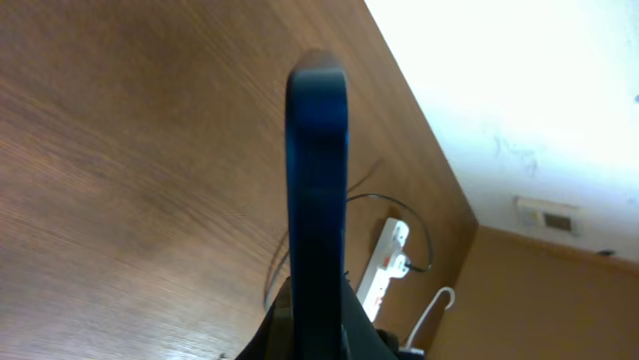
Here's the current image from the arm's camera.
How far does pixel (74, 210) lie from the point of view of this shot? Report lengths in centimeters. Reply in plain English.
Pixel (74, 210) appears at a camera distance of 29.5 centimeters.
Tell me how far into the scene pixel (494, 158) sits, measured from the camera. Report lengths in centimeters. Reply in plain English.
The distance between the lens and pixel (494, 158) is 69.5 centimeters.
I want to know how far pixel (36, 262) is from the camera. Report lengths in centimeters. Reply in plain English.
Looking through the camera, pixel (36, 262) is about 28.2 centimeters away.
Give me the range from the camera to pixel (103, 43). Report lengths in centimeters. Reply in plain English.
From the lens, pixel (103, 43) is about 29.0 centimeters away.
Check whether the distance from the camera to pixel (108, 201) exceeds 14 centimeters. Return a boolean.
true
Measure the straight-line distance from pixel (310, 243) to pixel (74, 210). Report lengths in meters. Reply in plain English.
Between pixel (310, 243) and pixel (74, 210), the distance is 0.325 meters.
